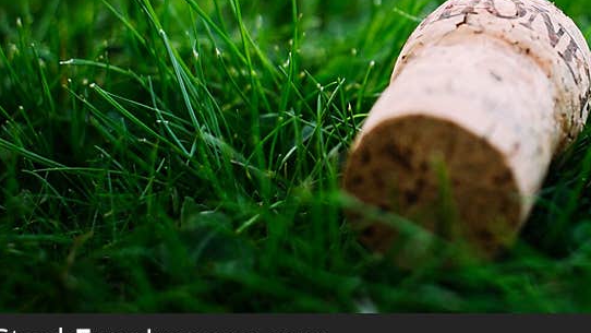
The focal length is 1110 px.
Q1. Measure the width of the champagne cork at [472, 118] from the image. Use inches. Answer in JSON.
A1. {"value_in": 1.1}

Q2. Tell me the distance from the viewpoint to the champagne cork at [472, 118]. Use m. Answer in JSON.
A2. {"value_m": 0.159}

